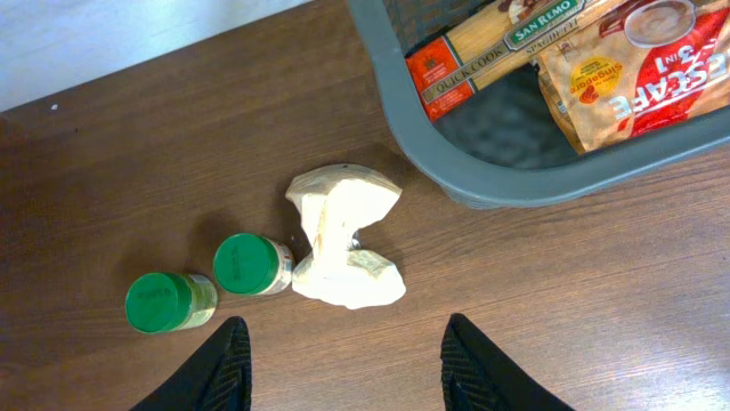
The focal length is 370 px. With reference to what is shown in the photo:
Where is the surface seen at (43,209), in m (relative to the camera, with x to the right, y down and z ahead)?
(-0.493, 0.004, 0.560)

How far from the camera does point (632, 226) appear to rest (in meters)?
0.41

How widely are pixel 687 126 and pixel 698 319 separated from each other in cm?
33.5

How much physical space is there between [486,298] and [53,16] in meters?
0.66

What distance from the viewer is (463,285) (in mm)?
434

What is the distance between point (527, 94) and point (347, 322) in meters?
0.35

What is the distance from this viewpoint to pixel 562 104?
390 mm

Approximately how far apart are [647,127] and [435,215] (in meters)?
0.23

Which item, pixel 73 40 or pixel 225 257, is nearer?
pixel 225 257

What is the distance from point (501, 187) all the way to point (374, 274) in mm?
263

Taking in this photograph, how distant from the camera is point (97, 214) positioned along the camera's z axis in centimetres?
54.2

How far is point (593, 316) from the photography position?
0.40 metres

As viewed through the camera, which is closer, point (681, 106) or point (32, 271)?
point (681, 106)

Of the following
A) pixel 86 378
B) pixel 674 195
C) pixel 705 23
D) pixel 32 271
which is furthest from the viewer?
pixel 32 271

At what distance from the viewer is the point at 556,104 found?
399mm

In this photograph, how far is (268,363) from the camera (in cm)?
45.3

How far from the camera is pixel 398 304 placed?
17.40 inches

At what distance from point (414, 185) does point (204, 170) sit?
297mm

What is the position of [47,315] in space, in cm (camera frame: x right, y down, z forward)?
(-45.3, 15.5, 52.1)

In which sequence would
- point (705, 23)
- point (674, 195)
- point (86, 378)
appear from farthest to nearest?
point (86, 378), point (674, 195), point (705, 23)

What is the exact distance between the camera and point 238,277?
39.4 cm

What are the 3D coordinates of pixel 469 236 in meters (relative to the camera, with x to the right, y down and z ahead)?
(0.123, 0.036, 0.444)
